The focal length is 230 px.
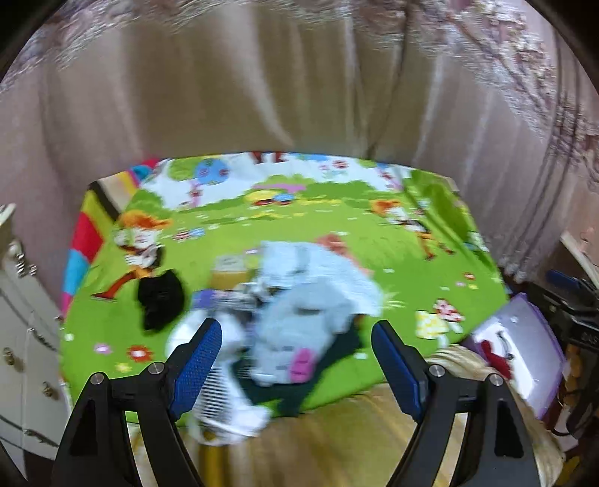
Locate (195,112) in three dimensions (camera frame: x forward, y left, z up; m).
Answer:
(0.458, 0.253, 0.371)

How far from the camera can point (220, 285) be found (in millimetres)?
291

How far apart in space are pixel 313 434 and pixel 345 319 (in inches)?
4.75

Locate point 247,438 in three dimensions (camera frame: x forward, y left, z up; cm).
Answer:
(15.3, 4.2, -15.6)

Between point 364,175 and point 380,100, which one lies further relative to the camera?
point 364,175

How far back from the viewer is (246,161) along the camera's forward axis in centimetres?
61.7

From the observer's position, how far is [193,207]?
503mm

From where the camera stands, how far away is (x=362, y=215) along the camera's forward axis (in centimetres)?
53.0

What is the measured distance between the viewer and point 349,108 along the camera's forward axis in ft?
1.82

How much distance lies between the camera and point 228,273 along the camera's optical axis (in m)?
0.29

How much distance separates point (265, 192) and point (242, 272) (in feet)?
1.12

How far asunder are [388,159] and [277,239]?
22.11 inches

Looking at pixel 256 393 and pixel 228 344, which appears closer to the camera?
pixel 228 344

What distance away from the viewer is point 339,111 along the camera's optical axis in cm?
55.7

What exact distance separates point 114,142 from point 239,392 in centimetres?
62.2

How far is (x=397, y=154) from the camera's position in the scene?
69.6 cm

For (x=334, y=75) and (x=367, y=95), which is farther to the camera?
(x=367, y=95)

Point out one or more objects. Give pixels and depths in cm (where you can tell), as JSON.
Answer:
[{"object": "green cartoon mat", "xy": [337, 232], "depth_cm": 46.2}, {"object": "white knit", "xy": [322, 270], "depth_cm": 26.8}, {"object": "white cabinet", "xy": [19, 318]}, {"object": "grey plush", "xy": [300, 330], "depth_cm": 22.3}, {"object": "black cloth", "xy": [161, 304], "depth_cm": 26.0}]
